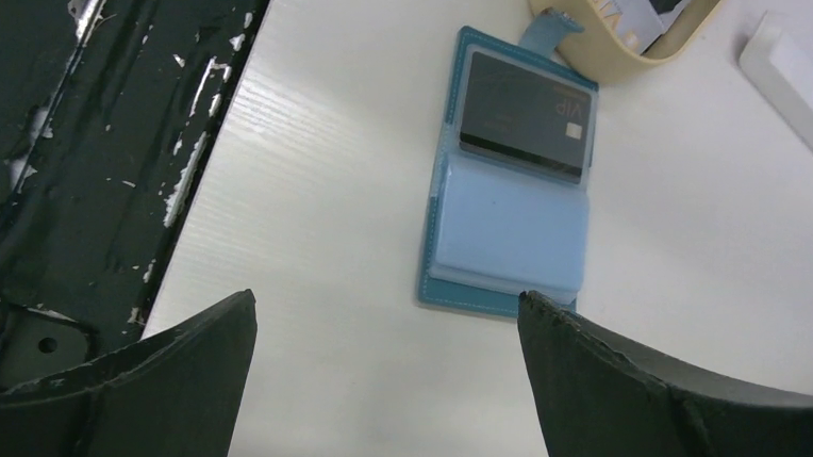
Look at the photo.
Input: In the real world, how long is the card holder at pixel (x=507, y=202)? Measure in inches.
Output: 6.2 inches
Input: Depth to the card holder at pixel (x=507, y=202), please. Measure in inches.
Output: 10.1 inches
